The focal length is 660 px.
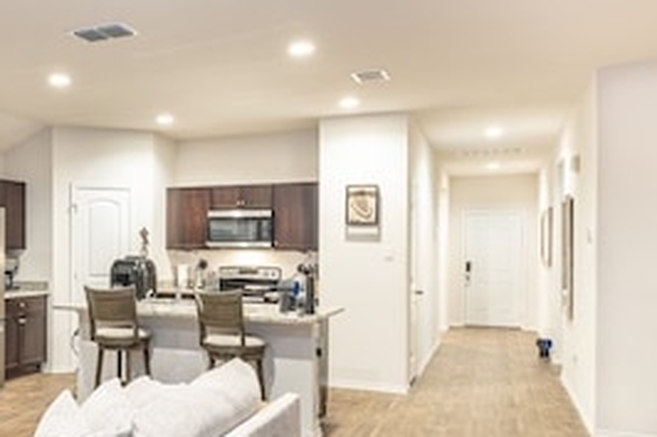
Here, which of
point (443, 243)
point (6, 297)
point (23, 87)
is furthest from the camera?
point (443, 243)

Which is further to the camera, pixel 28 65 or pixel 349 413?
pixel 349 413

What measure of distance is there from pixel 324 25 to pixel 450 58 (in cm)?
114

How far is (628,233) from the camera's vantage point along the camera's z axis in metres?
5.20

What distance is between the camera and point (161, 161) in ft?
24.2

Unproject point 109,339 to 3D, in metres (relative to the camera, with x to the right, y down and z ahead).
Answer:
(-1.59, 0.88, 4.51)

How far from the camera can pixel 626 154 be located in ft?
17.1

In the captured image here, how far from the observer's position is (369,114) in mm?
6591

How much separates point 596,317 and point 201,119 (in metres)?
3.86

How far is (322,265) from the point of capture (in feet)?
21.6

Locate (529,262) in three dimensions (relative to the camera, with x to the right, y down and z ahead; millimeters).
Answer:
(2988, 743, 11422)

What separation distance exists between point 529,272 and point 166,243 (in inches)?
250

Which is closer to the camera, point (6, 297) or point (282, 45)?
point (282, 45)

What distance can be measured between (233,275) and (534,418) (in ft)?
10.7

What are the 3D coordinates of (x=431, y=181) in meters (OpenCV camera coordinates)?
(1.15, -0.43, 8.72)

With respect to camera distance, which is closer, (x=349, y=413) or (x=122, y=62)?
(x=122, y=62)

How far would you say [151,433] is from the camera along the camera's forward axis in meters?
1.70

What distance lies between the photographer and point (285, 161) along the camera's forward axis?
296 inches

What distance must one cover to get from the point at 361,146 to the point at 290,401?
4.33 meters

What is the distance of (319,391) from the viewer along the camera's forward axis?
4750 mm

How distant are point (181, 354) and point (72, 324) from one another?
96.7 inches

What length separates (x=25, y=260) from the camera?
21.9 feet

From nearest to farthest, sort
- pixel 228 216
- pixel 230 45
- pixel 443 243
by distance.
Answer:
pixel 230 45 < pixel 228 216 < pixel 443 243
